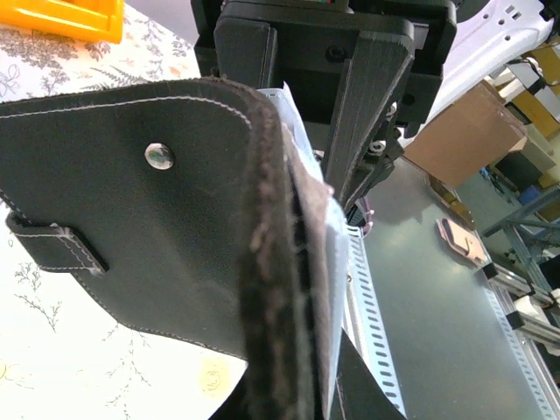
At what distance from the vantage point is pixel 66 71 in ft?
1.331

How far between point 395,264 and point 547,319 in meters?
0.546

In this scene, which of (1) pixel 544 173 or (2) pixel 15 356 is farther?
(1) pixel 544 173

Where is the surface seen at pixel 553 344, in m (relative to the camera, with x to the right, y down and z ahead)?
(0.573, 0.282, 0.755)

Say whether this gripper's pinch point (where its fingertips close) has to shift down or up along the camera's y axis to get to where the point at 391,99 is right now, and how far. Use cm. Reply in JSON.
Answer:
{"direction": "up", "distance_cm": 7.2}

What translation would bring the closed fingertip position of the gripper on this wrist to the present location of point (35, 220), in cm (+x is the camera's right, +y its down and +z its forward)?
(-8.0, -3.1, 2.1)

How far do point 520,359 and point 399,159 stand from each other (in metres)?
0.467

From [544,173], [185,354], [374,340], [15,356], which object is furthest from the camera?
[544,173]

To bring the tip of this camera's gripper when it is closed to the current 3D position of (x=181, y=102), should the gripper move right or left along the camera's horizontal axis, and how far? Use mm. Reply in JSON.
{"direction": "left", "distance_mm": 26}

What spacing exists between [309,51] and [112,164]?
0.082 m

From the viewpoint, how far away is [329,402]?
60mm

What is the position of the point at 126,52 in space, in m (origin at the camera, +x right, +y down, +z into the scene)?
(-0.195, -0.201, 0.490)

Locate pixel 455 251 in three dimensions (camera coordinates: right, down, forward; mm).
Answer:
(355, 84, 744)

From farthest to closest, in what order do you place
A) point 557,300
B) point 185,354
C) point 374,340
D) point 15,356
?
point 557,300 > point 374,340 > point 185,354 > point 15,356

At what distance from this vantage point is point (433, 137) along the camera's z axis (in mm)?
850

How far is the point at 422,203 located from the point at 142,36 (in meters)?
0.601

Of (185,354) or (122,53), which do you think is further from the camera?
(122,53)

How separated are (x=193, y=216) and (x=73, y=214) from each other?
1.60 inches

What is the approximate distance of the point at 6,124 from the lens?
97mm

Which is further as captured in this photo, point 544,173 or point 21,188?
point 544,173

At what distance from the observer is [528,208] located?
10.821 feet

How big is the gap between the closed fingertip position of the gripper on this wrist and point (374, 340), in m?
0.374

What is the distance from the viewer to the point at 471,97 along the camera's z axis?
779mm

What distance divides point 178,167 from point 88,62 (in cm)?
43.1

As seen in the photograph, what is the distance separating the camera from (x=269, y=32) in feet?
0.426

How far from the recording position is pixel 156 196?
0.303ft

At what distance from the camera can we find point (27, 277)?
0.267 m
